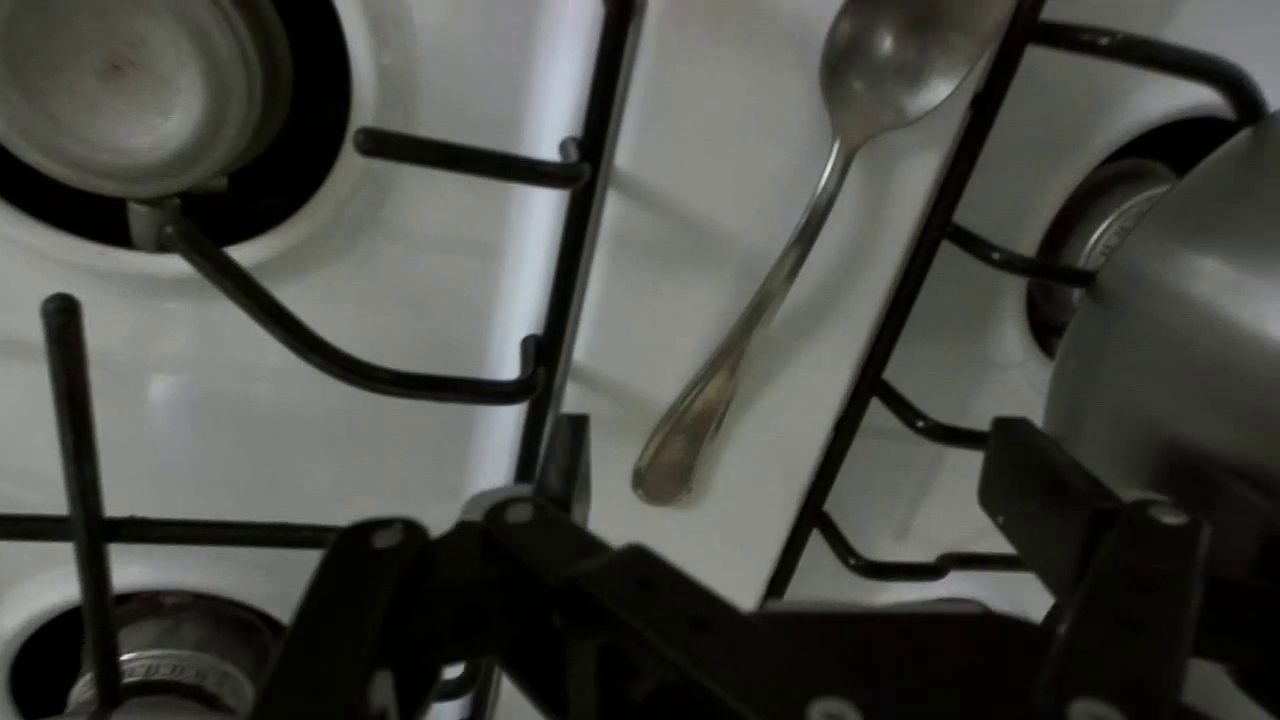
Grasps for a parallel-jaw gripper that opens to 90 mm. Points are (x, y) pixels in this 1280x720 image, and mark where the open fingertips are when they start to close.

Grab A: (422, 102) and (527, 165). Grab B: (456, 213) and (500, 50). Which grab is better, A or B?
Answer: B

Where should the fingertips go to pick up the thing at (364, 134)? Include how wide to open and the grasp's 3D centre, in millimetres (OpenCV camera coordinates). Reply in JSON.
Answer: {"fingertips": [[469, 190], [485, 75]], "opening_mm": 29, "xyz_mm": [-42, -57, 184]}

